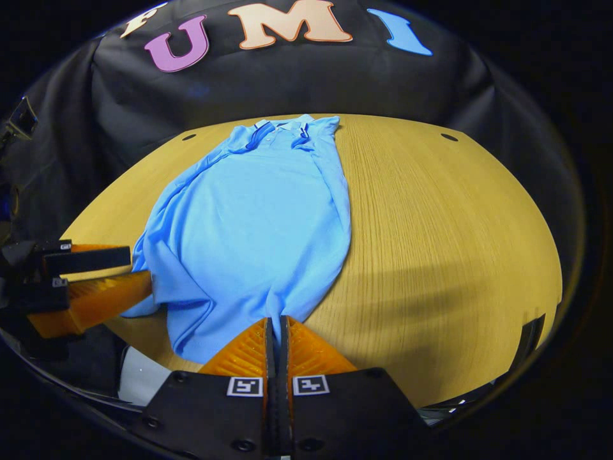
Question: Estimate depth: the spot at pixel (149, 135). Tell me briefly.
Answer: About 537 mm from the camera.

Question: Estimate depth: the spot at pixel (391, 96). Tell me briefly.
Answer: About 490 mm from the camera.

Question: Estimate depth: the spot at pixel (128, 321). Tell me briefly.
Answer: About 135 mm from the camera.

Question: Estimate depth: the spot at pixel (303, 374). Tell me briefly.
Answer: About 73 mm from the camera.

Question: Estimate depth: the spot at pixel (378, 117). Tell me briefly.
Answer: About 542 mm from the camera.

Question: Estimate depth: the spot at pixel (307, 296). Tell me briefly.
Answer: About 154 mm from the camera.

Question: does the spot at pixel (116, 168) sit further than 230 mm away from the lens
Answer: yep

